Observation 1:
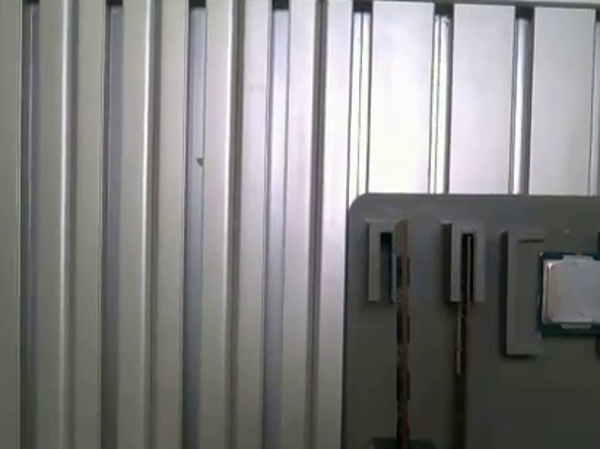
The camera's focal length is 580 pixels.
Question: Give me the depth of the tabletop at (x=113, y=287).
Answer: 28.7cm

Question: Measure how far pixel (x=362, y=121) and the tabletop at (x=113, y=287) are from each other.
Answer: 14.5cm

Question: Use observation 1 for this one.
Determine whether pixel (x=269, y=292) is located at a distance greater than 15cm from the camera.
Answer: yes

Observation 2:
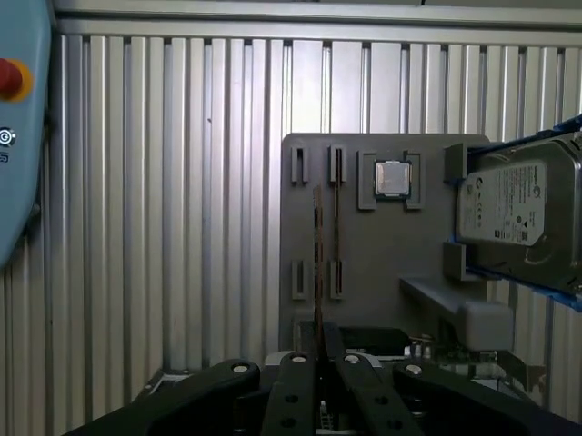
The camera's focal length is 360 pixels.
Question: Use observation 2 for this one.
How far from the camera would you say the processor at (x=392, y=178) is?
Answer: 34.2cm

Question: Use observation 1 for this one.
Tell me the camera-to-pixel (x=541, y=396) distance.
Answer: 25.9cm

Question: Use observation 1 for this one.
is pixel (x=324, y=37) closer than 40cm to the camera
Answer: yes

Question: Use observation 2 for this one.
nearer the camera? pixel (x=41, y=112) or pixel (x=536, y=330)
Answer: pixel (x=41, y=112)

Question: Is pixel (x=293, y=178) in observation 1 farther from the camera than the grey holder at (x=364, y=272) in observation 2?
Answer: no

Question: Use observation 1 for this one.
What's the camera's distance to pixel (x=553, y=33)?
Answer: 27.6cm

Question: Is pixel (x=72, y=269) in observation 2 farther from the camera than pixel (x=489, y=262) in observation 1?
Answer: yes

